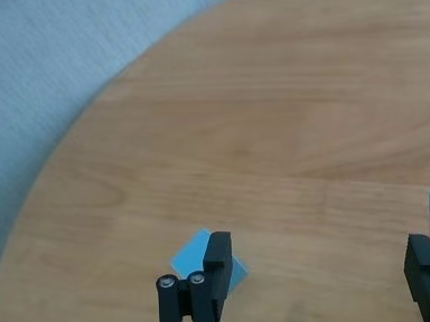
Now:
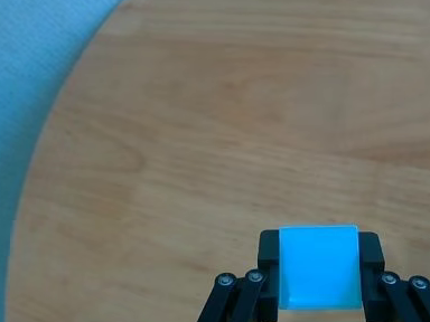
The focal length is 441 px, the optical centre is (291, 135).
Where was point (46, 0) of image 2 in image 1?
[53, 71]
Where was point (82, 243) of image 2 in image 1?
[62, 269]
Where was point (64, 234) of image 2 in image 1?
[46, 263]
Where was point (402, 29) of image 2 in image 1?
[346, 80]
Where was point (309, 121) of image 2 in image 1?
[270, 153]
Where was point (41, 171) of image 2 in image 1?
[32, 212]
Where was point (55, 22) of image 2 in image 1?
[59, 90]
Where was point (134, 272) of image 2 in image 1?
[108, 289]
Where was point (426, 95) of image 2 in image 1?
[366, 126]
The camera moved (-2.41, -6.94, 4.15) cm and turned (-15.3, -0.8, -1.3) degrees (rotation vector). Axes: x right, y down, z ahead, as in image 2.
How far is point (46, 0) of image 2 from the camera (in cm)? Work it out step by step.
Match in image 1: (53, 71)
Lens distortion: small
Without the rotation = (53, 71) rotated by (15.3, 0.8, 1.3) degrees = (45, -62)
Shift in y = -62 - 0 = -62 px
Pixels from centre = -62 - 135 = -197 px
Depth = (focal length * move down - pixels from centre * move ahead) / shift = (441 * (-6.94) - (-197) * 4.15) / (-62) = (-3060.54 - (-817.55)) / (-62) = -2242.99 / (-62) = 36.2 cm
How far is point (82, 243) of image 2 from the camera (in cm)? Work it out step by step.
Match in image 1: (62, 269)
Lens distortion: small
Without the rotation = (62, 269) rotated by (15.3, 0.8, 1.3) degrees = (77, 142)
Shift in y = 142 - 243 = -101 px
Pixels from centre = 142 - 135 = 7 px
Depth = (focal length * move down - pixels from centre * move ahead) / shift = (441 * (-6.94) - 7 * 4.15) / (-101) = (-3060.54 - 29.05) / (-101) = -3089.59 / (-101) = 30.6 cm
